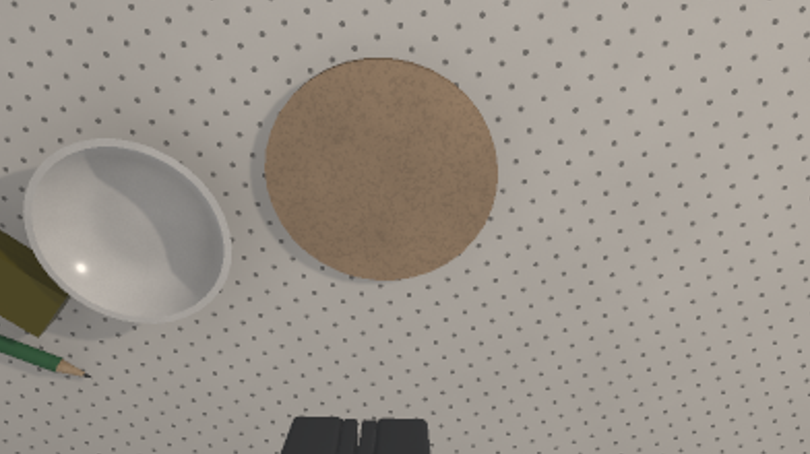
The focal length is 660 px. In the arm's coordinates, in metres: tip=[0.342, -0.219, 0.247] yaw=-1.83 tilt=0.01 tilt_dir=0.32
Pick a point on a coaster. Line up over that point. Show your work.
Coaster: pixel (381, 168)
Going straight down, the gripper lands at: (399, 164)
Error right in the picture ~ -0.008 m
Error up in the picture ~ -0.002 m
Picture right, in the arm's axes = (cos(yaw), sin(yaw)) = (cos(-1.83), sin(-1.83)) = (-0.256, -0.967)
Picture up, in the arm's axes = (-sin(yaw), cos(yaw)) = (0.967, -0.256)
Move = error right * picture right + error up * picture up = -0.008 * (-0.256, -0.967) + (-0.002) * (0.967, -0.256) = (0.000, 0.008) m
New position = tip + move = (0.342, -0.219) + (0.000, 0.008) = (0.342, -0.211) m
Length of the move = sqrt(0.000**2 + 0.008**2) = 0.008 m
Lined up already (within 0.02 m)? 0.008 < 0.02, so yes
